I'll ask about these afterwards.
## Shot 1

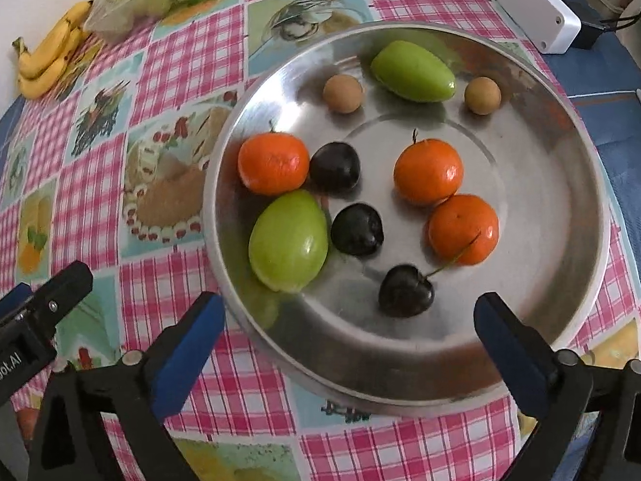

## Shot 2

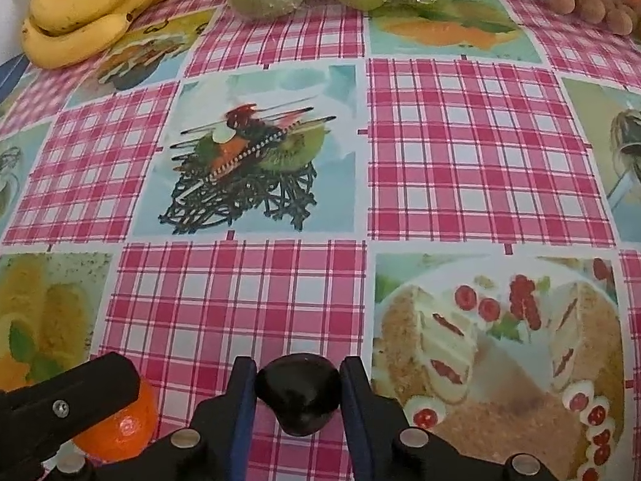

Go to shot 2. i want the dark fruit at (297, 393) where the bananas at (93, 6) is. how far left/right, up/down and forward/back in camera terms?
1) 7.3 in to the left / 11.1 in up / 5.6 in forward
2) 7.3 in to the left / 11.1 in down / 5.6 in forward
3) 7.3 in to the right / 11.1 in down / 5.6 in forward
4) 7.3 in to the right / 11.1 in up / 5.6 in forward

1)

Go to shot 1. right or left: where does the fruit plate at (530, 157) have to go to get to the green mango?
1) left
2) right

1)

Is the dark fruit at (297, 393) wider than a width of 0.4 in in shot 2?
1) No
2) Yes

2)

